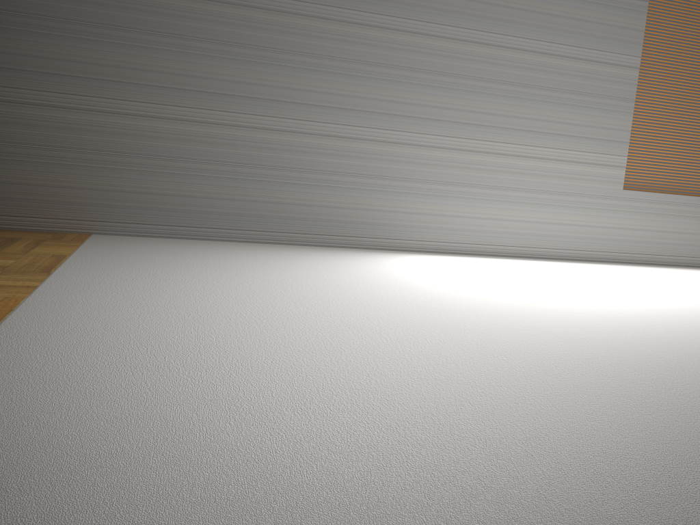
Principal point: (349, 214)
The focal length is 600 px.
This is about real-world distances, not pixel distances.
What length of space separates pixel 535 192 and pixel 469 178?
630 millimetres

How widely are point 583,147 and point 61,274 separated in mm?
4218

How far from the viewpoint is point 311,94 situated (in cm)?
459

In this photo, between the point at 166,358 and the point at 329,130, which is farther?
the point at 329,130

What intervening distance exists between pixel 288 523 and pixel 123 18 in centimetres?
388

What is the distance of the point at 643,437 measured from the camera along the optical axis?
1.73 meters

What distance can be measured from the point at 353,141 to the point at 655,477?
352 cm

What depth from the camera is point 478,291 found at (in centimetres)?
358

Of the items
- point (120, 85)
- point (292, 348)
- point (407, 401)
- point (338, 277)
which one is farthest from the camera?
point (120, 85)

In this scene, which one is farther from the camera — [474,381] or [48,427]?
[474,381]

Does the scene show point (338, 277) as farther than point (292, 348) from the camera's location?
Yes

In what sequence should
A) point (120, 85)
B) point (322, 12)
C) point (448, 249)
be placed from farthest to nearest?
1. point (448, 249)
2. point (322, 12)
3. point (120, 85)

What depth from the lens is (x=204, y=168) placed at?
4.44 m

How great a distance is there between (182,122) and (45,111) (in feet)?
2.97

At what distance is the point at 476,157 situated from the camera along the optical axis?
4999 mm

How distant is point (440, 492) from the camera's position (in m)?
1.33

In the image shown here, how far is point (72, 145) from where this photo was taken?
4195 mm

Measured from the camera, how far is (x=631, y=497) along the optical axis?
1390 millimetres

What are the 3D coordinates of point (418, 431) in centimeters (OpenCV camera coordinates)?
(18, 58, 163)

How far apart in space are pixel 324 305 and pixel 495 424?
131cm

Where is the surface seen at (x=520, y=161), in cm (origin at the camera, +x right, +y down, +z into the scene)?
(144, -44, 511)

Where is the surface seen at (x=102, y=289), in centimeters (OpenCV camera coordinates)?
(-114, 35, 280)

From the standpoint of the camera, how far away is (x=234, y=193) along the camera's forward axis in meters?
4.52
